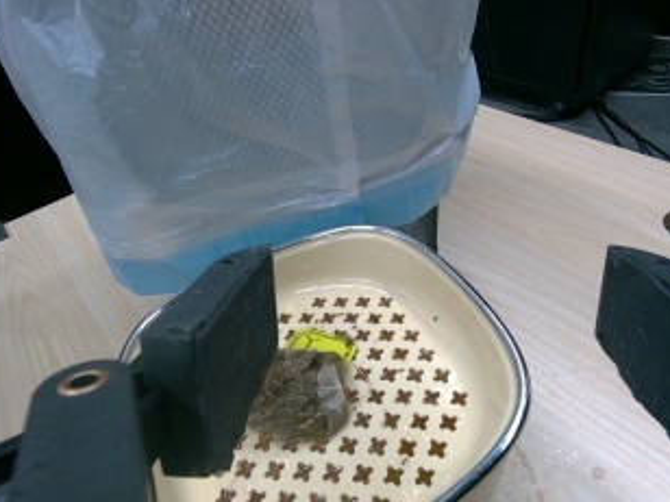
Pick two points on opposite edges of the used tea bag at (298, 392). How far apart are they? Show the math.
True size ≈ 3.8 cm
Edge pixels: (298, 350), (298, 440)
Size in pixels = 440 − 350 = 90 px
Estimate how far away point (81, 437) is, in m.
0.052
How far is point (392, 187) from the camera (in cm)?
24.5
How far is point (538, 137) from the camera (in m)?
0.539
